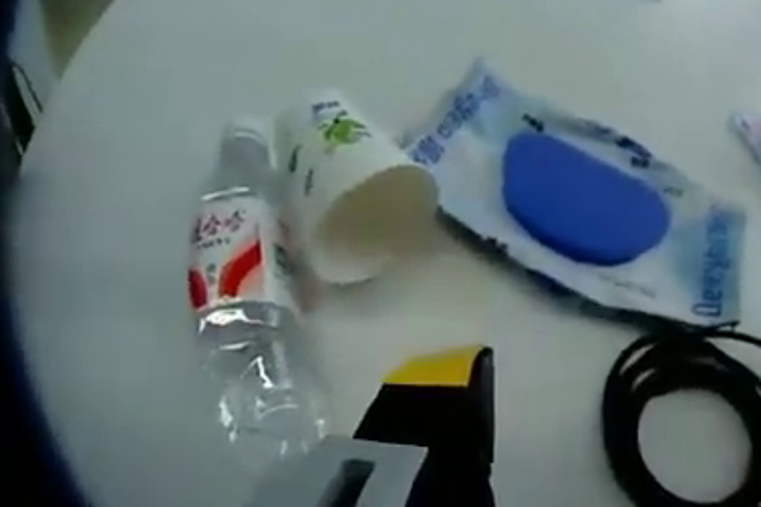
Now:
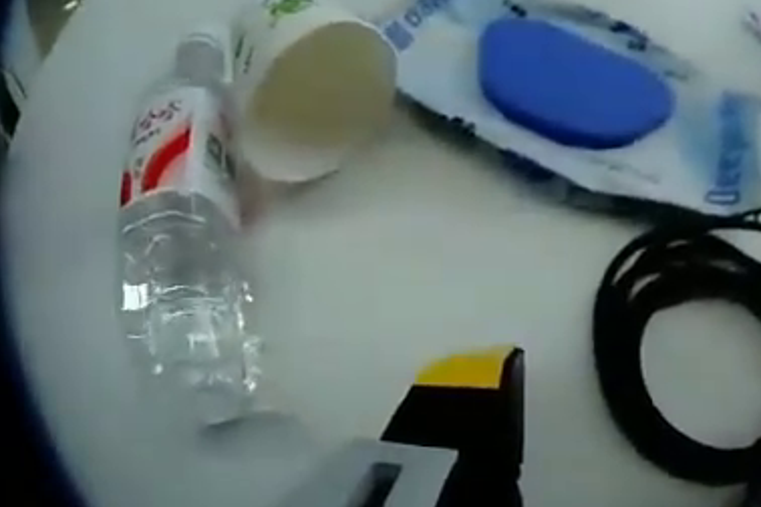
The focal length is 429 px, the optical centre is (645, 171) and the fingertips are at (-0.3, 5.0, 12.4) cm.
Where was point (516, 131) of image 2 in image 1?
[538, 249]
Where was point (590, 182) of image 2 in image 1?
[600, 297]
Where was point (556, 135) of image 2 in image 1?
[571, 253]
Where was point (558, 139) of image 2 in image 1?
[572, 256]
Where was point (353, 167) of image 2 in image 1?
[397, 271]
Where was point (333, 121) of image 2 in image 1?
[383, 237]
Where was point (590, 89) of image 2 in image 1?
[600, 209]
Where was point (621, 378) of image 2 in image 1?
[624, 450]
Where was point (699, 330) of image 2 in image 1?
[687, 414]
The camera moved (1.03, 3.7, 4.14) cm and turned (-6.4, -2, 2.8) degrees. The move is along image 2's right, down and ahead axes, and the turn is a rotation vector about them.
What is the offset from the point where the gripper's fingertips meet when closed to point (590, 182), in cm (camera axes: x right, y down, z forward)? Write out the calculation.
Match in image 1: (600, 297)
Lens distortion: too large to triangulate
Depth by eye ~ 18.0 cm
Right of the camera = (x - centre x) * depth / focal length = (590 - 645) * 18.0 / 429 = -2.3 cm
Down from the camera = (y - centre y) * depth / focal length = (182 - 171) * 18.0 / 429 = 0.5 cm
Offset = (right, down, depth) - fingertips = (-2.3, 0.5, 18.0) - (-0.3, 5.0, 12.4) = (-2.0, -4.5, 5.6) cm
Between the fingers? no
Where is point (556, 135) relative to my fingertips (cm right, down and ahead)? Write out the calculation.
Match in image 1: (571, 253)
Lens distortion: small
Without the rotation = (571, 253) rotated by (6.4, 2, -2.8) degrees = (590, 207)
Disparity in y = 207 - 135 = 72 px
Pixels from centre = 207 - 171 = 36 px
Depth = (focal length * move down - pixels from centre * move ahead) / disparity = (429 * 3.7 - 36 * 4.14) / 72 = (1587.3 - 149.04) / 72 = 1438.26 / 72 = 20.0 cm
Right of the camera = (x - centre x) * depth / focal length = (556 - 645) * 20.0 / 429 = -4.1 cm
Down from the camera = (y - centre y) * depth / focal length = (135 - 171) * 20.0 / 429 = -1.7 cm
Offset = (right, down, depth) - fingertips = (-4.1, -1.7, 20.0) - (-0.3, 5.0, 12.4) = (-3.8, -6.7, 7.6) cm
Between the fingers? no
